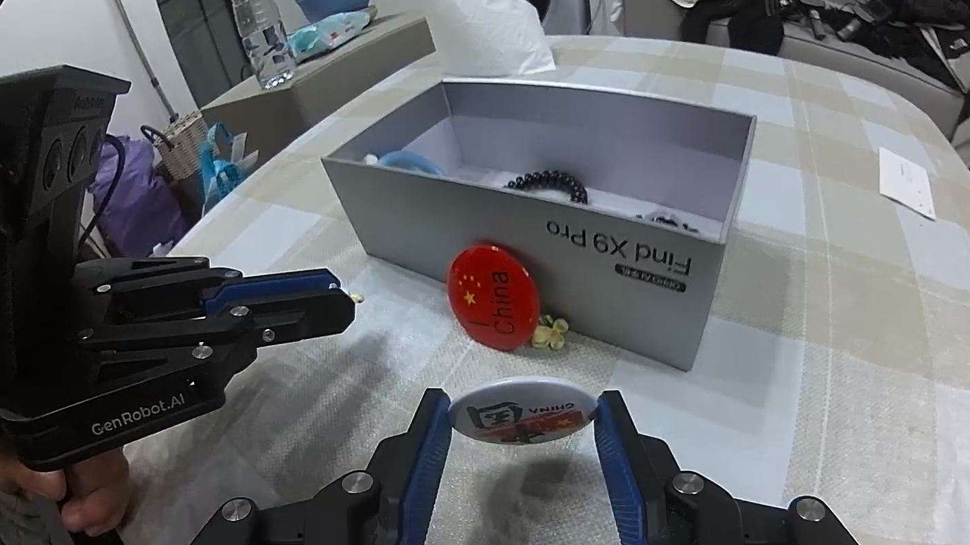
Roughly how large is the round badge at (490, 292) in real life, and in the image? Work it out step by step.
Physical size ≈ 4.2 cm
Opposite edges: (465, 250), (522, 344)
Size in the image = √((522 − 465)² + (344 − 250)²) = 110 px
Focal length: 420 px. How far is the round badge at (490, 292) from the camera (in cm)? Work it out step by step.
Distance from the camera = focal length × physical size / size in the image = 420 × 4.2 / 110 = 16.0 cm
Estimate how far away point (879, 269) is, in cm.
16.6
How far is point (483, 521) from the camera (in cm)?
12.3
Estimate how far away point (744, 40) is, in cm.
87.1
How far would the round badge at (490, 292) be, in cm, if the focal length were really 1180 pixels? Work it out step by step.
Distance from the camera = focal length × physical size / size in the image = 1180 × 4.2 / 110 = 45.1 cm
